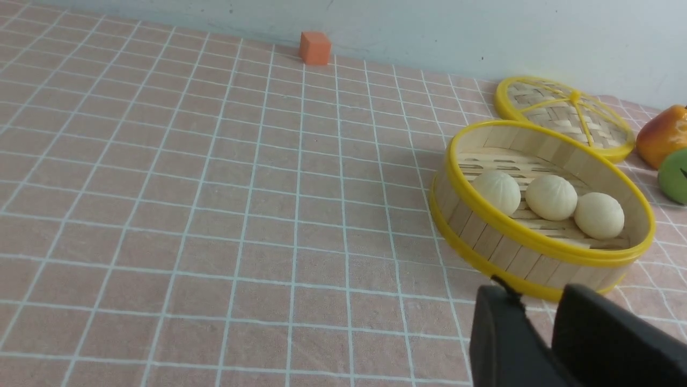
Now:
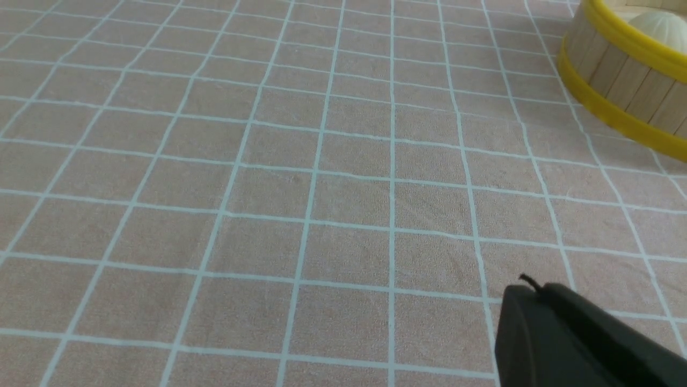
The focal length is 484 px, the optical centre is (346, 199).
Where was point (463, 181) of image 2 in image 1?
[346, 324]
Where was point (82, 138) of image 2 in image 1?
[28, 293]
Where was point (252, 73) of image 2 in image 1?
[177, 217]
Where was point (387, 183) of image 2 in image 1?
[286, 327]
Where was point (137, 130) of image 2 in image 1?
[76, 284]
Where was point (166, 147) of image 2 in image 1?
[102, 300]
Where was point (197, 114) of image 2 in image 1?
[129, 264]
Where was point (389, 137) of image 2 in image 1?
[290, 282]
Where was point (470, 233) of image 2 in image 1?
[347, 371]
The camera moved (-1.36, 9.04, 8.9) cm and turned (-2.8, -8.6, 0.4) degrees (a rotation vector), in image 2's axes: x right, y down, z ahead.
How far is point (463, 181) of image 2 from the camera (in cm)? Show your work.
Same point in image 1: (346, 324)
Lens distortion: small
Corrected for the turn = (346, 324) rotated by (2.8, 8.6, -0.4) degrees = (420, 300)
Shift in y = 300 - 181 = 119 px
Pixels from centre = 300 - 199 = 101 px
Depth = (focal length × move down - pixels from centre × move ahead) / shift = (484 × 9.04 - 101 × 8.9) / 119 = (4375.36 - 898.9) / 119 = 3476.46 / 119 = 29.2 cm
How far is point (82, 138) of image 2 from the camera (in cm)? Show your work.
Same point in image 1: (28, 293)
Lens distortion: small
Corrected for the turn = (28, 293) rotated by (2.8, 8.6, -0.4) degrees = (126, 264)
Shift in y = 264 - 138 = 126 px
Pixels from centre = 264 - 199 = 65 px
Depth = (focal length × move down - pixels from centre × move ahead) / shift = (484 × 9.04 - 65 × 8.9) / 126 = (4375.36 - 578.5) / 126 = 3796.86 / 126 = 30.1 cm
